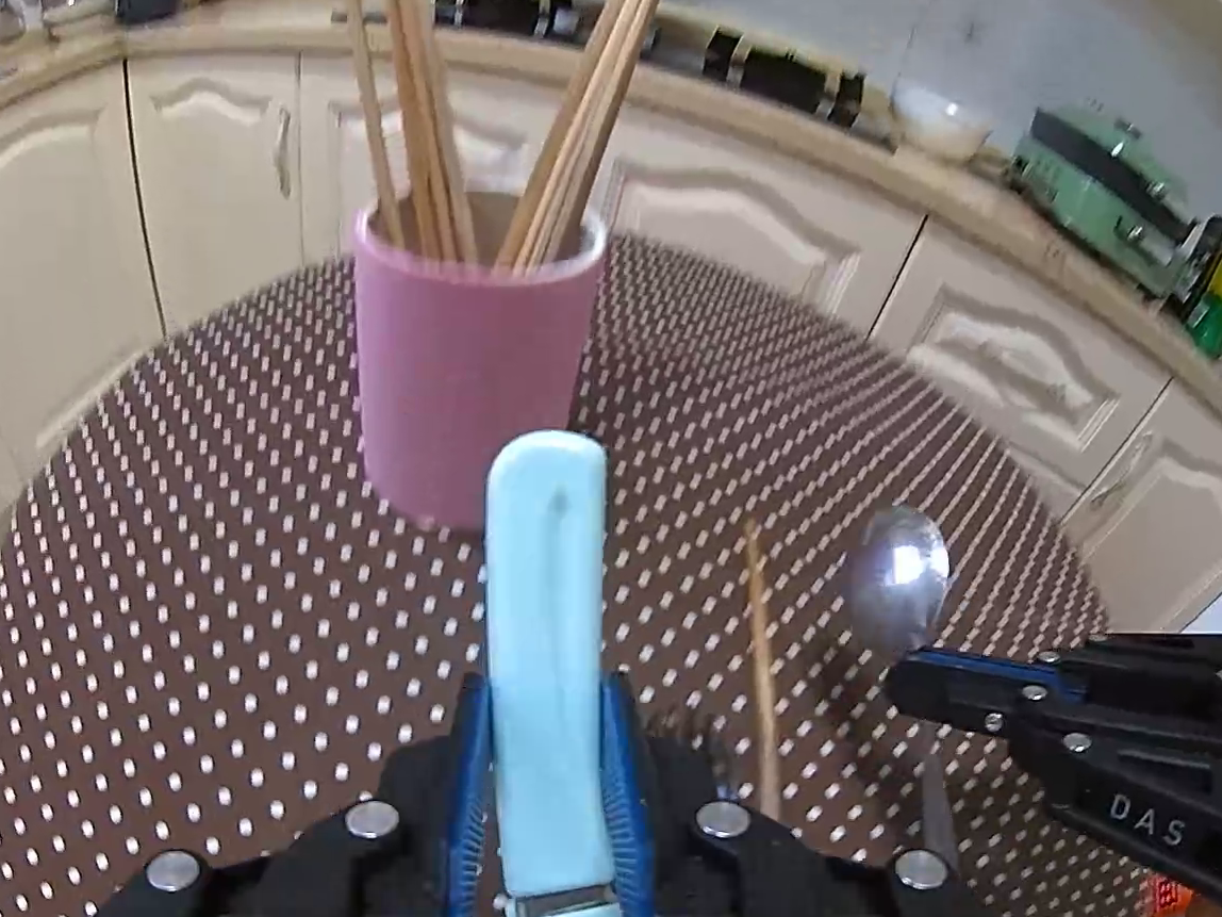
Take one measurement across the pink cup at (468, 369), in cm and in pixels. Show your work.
True size ≈ 7.4 cm
Edge pixels: (358, 365), (576, 374)
Size in the image = √((576 − 358)² + (374 − 365)²) = 218 px
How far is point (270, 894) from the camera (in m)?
0.062
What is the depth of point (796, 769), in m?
0.208
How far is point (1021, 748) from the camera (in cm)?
12.7
